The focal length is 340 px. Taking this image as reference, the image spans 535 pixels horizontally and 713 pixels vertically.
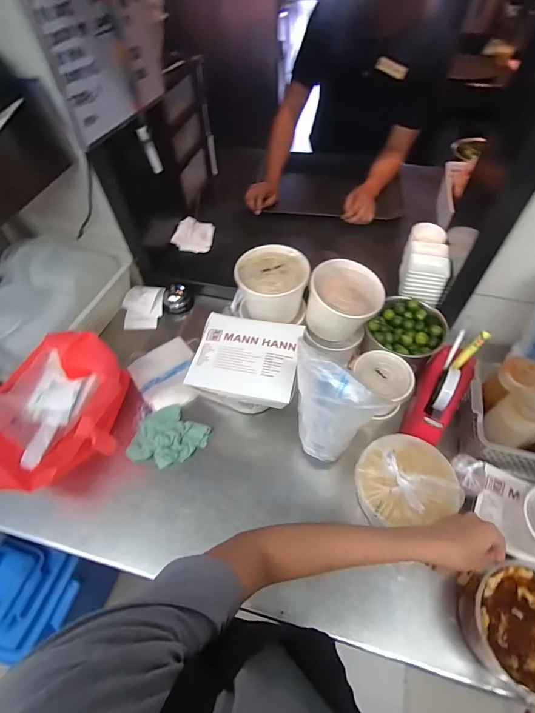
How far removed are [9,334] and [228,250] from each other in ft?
1.795

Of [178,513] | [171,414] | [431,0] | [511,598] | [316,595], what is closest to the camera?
[511,598]

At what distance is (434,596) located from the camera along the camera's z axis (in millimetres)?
504

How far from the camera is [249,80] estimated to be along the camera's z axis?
5.819 feet

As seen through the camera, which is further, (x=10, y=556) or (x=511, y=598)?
(x=10, y=556)

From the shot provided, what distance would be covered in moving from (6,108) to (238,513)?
2.512 feet

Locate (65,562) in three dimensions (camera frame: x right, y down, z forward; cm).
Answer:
(-54.4, 55.5, 91.4)

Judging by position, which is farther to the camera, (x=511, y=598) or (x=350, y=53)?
(x=350, y=53)

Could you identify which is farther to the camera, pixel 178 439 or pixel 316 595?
pixel 178 439

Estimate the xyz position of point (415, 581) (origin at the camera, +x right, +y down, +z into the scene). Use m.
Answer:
(0.224, 0.341, 0.512)

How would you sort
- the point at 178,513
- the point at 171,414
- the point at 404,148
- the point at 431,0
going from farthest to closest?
the point at 404,148 > the point at 431,0 > the point at 171,414 > the point at 178,513

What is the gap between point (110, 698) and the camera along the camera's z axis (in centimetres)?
17.1

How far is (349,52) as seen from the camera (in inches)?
34.97

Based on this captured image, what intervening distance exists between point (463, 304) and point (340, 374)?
0.424 meters

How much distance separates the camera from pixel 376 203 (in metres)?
0.973

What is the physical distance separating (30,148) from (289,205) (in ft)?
2.128

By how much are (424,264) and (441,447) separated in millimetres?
369

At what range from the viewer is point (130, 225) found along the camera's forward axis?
0.770 m

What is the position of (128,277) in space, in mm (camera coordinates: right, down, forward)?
(-342, -194, 832)

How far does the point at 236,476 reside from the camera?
0.627 m

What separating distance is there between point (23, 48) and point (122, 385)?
23.77 inches

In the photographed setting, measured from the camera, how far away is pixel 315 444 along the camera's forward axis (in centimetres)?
55.8

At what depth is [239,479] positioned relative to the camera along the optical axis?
2.051 feet
